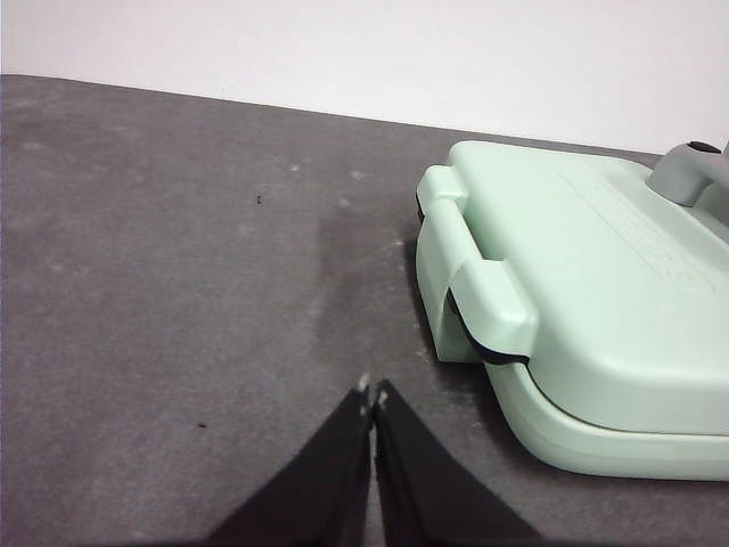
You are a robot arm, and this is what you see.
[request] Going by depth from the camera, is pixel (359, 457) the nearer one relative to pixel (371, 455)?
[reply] Yes
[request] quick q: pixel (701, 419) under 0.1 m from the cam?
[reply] No
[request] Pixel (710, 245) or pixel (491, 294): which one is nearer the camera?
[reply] pixel (491, 294)
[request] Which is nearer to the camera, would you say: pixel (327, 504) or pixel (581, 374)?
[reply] pixel (327, 504)
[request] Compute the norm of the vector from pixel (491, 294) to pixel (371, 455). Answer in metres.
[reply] 0.136
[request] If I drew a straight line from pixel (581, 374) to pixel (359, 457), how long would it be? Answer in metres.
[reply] 0.135
